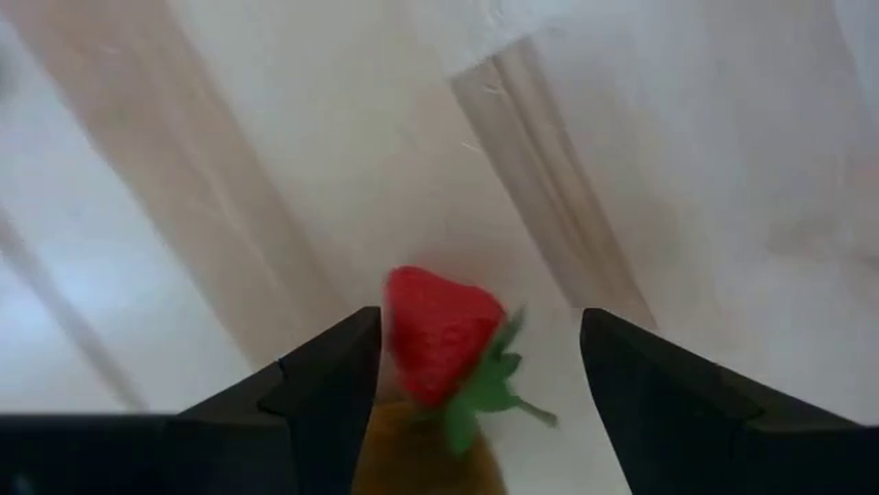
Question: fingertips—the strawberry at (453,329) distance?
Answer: 0.008 m

